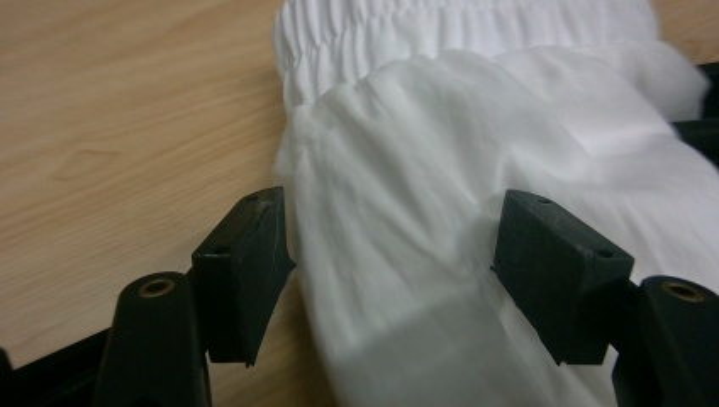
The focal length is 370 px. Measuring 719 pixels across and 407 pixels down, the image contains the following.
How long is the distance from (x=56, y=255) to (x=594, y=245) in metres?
0.149

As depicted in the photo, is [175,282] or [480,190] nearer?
[175,282]

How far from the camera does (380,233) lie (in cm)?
9.7

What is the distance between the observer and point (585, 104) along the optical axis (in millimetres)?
128

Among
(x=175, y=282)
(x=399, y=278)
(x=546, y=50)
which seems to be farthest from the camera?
(x=546, y=50)

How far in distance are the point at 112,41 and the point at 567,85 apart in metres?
0.191

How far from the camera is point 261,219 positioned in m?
0.081

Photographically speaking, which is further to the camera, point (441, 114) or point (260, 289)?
point (441, 114)

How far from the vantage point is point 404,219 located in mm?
98

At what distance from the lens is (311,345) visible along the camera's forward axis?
110 mm

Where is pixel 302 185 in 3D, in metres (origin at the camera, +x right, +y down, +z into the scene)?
(-0.017, -0.005, 0.107)

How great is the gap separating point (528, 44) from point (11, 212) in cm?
20.6

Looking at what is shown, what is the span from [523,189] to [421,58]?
0.061 meters

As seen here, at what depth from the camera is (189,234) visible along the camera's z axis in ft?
0.406

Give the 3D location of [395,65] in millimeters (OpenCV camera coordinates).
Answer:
(13, -49, 129)

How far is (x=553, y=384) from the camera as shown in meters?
0.082

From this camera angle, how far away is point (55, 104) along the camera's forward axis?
0.472ft

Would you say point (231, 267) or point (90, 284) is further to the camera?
point (90, 284)

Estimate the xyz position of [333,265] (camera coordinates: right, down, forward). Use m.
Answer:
(-0.007, 0.016, 0.096)

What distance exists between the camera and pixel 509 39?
159 mm

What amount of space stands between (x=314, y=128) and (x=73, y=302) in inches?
3.56

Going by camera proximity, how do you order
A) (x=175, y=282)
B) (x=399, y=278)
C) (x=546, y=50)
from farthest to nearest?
(x=546, y=50)
(x=399, y=278)
(x=175, y=282)

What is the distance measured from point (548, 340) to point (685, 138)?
0.330 feet
